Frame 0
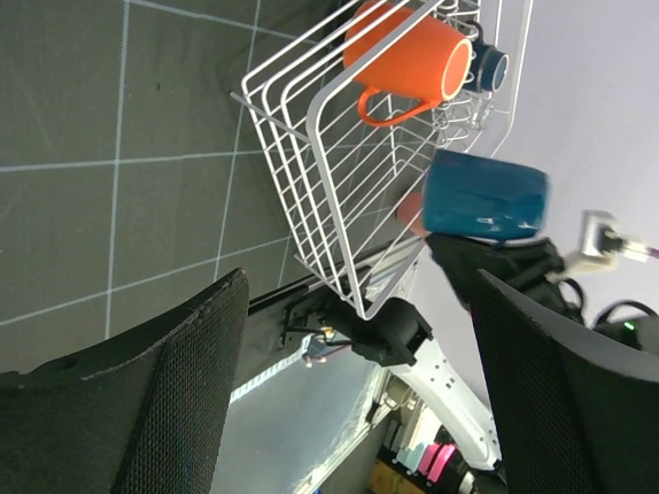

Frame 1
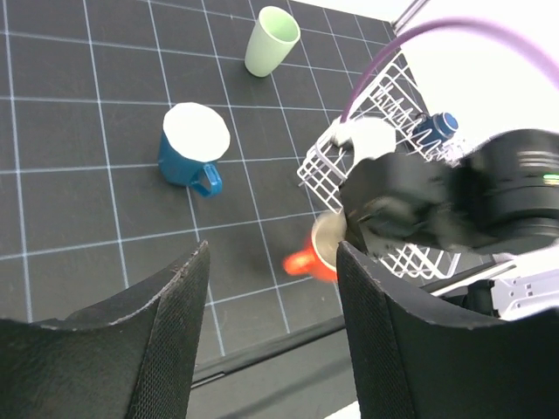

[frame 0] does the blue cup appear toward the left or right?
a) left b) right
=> b)
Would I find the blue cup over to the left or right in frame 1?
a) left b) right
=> a)
